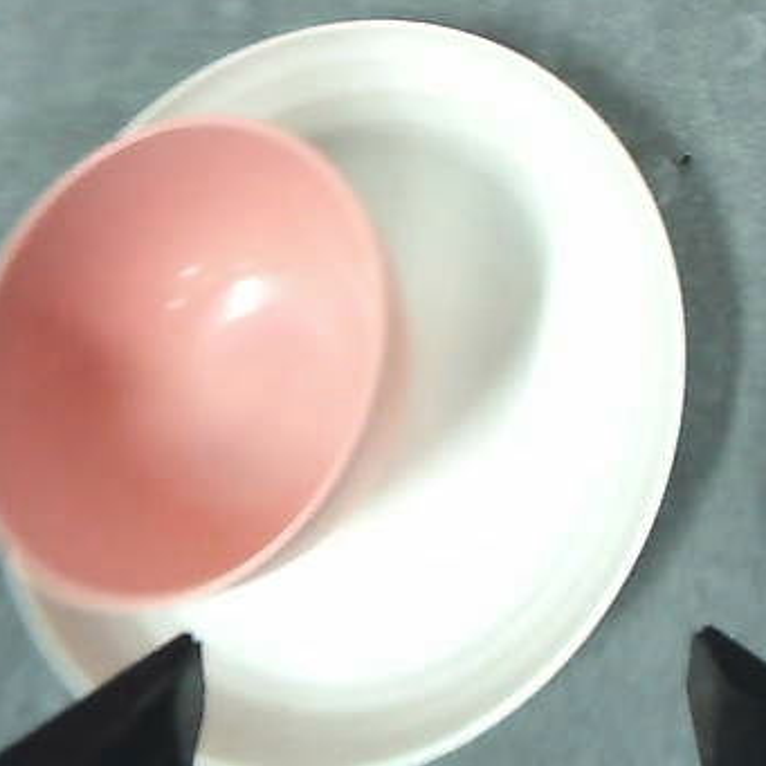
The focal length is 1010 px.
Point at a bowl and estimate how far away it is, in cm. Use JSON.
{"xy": [171, 347], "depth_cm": 30.2}
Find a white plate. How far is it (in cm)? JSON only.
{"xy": [477, 542], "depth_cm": 25.9}
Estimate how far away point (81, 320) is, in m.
0.285
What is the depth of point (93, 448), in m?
0.285
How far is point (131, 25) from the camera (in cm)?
34.7
